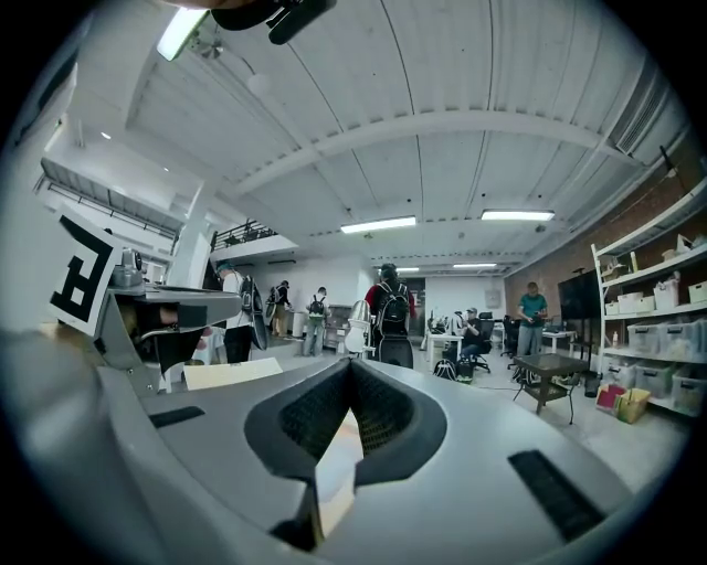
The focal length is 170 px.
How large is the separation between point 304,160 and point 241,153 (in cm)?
90.4

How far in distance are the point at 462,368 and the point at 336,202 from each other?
10.980 feet

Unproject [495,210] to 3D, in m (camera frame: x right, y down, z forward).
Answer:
(1.924, -0.938, 1.783)

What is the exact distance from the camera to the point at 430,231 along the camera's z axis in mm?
3210

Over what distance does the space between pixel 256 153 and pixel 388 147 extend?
1581mm

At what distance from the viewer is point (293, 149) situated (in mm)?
1595

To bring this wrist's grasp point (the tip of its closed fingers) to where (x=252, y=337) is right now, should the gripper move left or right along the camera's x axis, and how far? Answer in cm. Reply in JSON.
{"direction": "left", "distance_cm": 106.9}

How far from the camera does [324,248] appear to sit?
4.594m

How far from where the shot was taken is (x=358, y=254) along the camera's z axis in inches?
184.83

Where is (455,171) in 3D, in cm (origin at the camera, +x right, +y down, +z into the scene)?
(126.8, -134.8, 169.2)

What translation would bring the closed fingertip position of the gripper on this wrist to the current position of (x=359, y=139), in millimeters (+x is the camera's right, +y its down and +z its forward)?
(54, -1384, 1213)

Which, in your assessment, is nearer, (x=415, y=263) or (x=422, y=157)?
(x=422, y=157)

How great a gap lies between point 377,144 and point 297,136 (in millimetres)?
868

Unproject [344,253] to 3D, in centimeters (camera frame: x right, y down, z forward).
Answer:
(-30.6, -73.8, 477.3)

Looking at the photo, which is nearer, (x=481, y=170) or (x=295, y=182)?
(x=481, y=170)

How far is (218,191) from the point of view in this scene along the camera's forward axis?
187.8 centimetres

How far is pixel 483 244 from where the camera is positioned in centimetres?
340.9

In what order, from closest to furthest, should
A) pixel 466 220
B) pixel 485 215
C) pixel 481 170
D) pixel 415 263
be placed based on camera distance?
1. pixel 481 170
2. pixel 485 215
3. pixel 466 220
4. pixel 415 263

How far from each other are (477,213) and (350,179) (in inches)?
87.58

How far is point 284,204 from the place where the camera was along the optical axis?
2677 mm

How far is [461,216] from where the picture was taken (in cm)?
258.5

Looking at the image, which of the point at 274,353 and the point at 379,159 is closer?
the point at 379,159

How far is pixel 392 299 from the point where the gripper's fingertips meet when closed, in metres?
1.425

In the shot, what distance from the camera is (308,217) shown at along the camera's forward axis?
10.122 feet

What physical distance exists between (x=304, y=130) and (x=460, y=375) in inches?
150.89

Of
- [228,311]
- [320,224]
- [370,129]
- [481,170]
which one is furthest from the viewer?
[320,224]

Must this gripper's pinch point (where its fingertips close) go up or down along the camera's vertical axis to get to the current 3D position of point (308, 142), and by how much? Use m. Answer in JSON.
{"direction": "up", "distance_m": 1.564}
